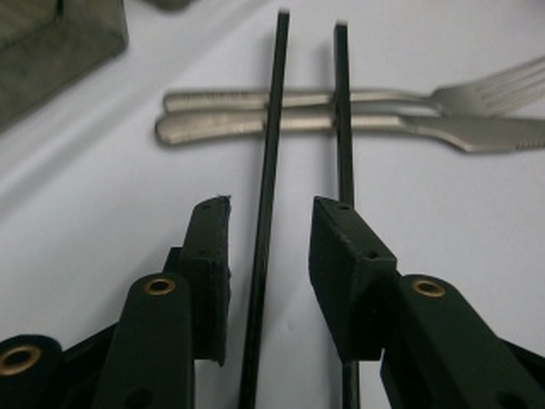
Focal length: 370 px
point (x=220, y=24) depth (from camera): 0.204 m
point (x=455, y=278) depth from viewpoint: 0.142 m
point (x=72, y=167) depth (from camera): 0.139 m
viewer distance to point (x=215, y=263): 0.073 m
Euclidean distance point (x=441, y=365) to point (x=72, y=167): 0.139 m
